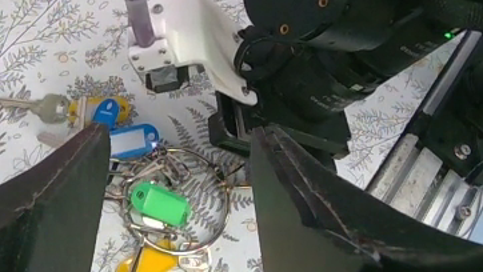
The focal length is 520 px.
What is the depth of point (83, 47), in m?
0.438
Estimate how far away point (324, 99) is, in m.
0.295
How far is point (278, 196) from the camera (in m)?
0.108
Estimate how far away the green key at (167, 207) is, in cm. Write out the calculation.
Actual span ≈ 4.7 cm
Opposite edges: (133, 192), (189, 217)
Span in the image = √((189 - 133)² + (217 - 192)²) = 61 px
Distance from the camera = focal length × actual span / span in the image = 520 × 4.7 / 61 = 40.1 cm
